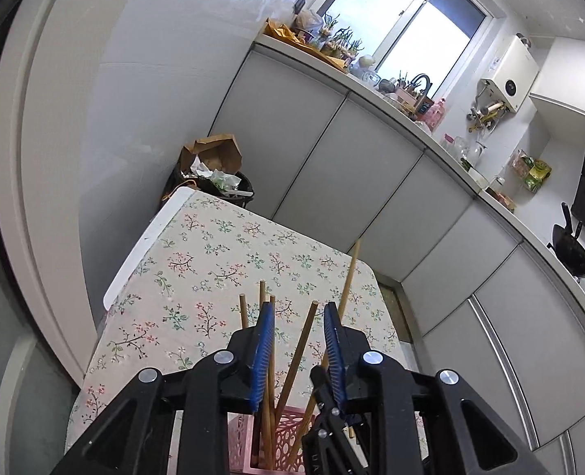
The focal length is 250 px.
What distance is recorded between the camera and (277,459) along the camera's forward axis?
0.680 ft

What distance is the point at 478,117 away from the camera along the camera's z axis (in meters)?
1.198

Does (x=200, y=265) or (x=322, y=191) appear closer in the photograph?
(x=200, y=265)

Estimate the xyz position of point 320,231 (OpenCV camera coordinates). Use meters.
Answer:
(0.127, -0.029, 1.154)

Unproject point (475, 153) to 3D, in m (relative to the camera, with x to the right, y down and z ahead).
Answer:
(1.197, -0.574, 1.273)

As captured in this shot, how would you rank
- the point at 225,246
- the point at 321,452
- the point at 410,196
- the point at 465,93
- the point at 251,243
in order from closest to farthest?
the point at 321,452 → the point at 225,246 → the point at 251,243 → the point at 410,196 → the point at 465,93

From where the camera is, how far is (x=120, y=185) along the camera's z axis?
418mm

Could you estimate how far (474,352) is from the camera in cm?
71.5

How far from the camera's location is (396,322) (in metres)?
1.153

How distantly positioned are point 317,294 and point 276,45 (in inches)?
32.82

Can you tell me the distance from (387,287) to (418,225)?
431mm

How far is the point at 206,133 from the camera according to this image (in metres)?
0.884

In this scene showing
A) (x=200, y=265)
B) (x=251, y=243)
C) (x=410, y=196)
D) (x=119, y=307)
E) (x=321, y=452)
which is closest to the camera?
(x=321, y=452)

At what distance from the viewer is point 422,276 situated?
47.13 inches

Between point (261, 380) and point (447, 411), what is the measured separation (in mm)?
60

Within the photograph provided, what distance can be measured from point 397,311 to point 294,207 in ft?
2.551

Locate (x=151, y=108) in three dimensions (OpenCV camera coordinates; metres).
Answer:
(-0.276, -0.254, 0.388)

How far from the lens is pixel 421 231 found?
1.141 meters

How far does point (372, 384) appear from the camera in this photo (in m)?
0.066

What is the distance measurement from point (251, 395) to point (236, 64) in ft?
3.085

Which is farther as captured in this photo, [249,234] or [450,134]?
[450,134]

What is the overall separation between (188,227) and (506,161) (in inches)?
68.27

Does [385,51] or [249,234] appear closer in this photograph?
[249,234]
